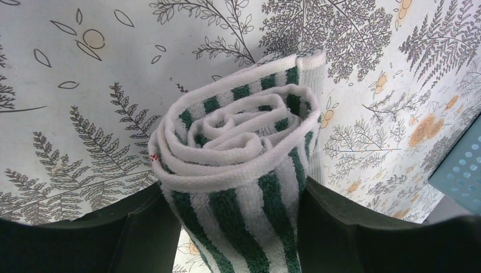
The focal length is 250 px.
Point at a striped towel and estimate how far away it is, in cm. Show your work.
Pixel: (234, 136)
Endpoints: (149, 152), (308, 164)
Apparent span = sqrt((308 - 149)^2 + (164 - 152)^2) = 159 px
True span ≈ 6.8 cm
Depth = focal length * true span / apparent span = 250 * 6.8 / 159 = 10.7 cm
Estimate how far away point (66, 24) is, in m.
0.089
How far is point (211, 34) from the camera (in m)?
0.117
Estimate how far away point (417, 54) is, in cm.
21.6
